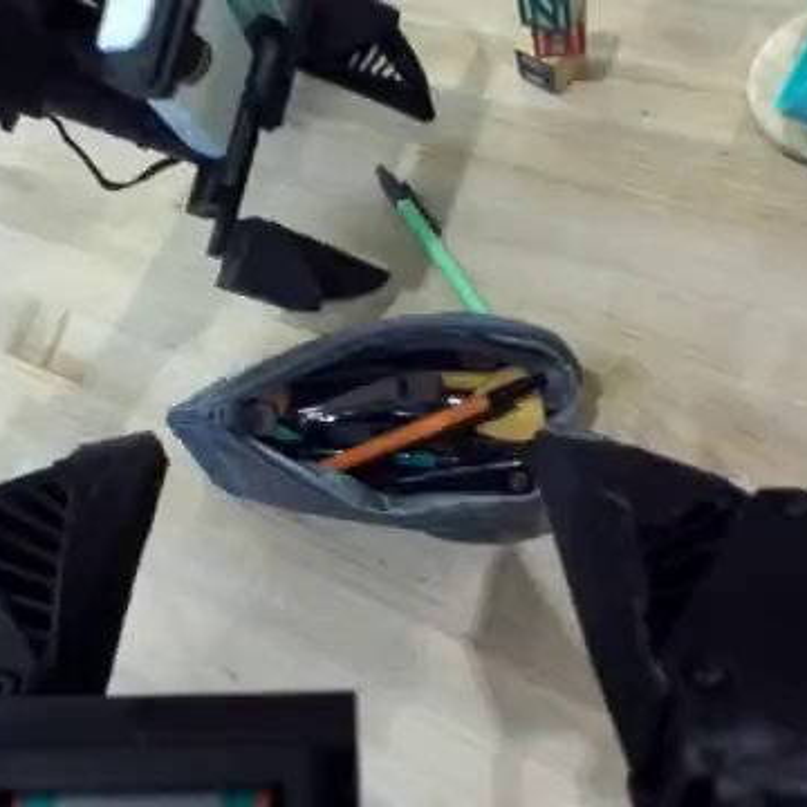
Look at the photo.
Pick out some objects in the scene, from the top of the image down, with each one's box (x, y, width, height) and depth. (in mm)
green pen: [377, 166, 114, 148]; 521 mm
gray pencil pouch: [168, 314, 415, 228]; 428 mm
orange pen: [321, 377, 221, 94]; 437 mm

